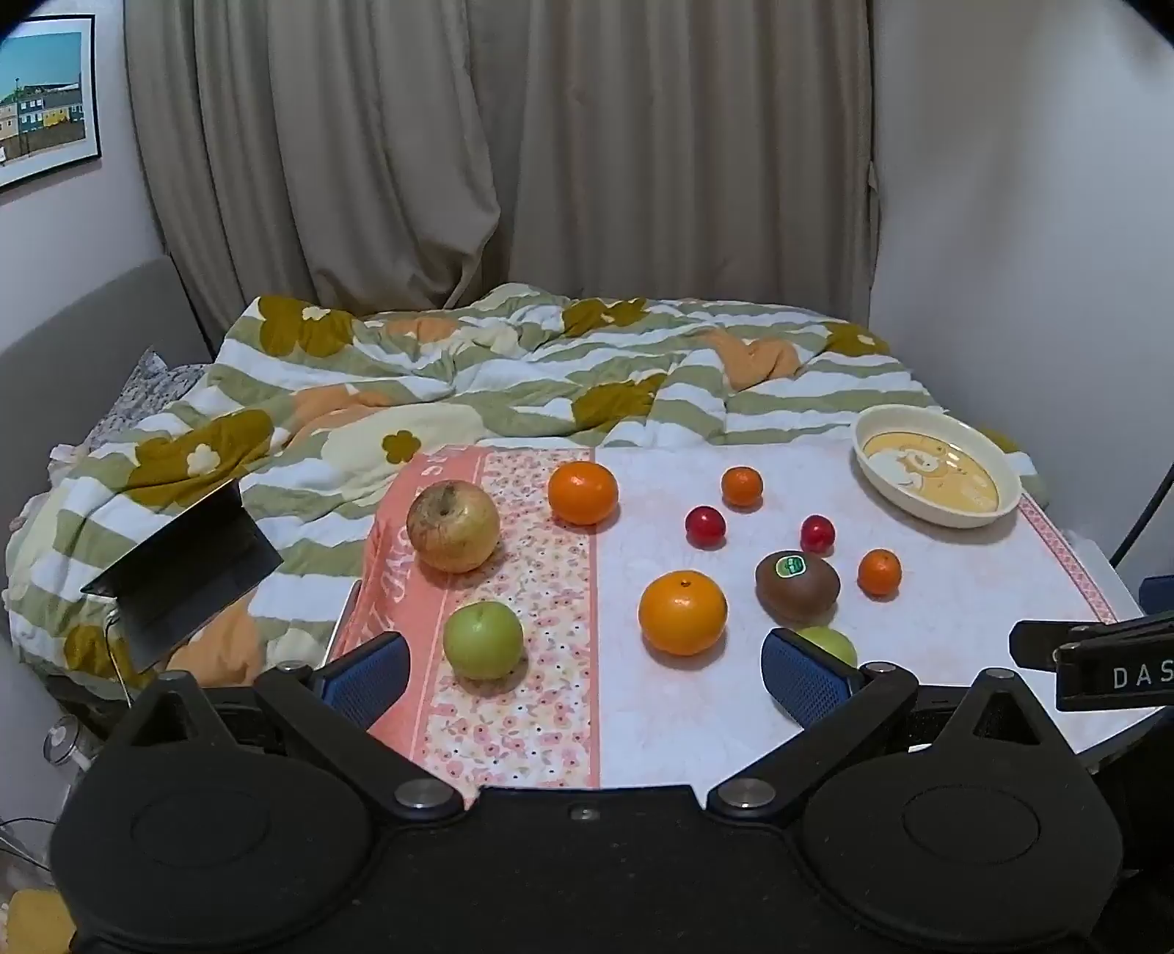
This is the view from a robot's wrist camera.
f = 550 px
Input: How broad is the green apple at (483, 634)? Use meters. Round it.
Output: ~0.05m.
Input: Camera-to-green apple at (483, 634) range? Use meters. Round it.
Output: ~0.33m.
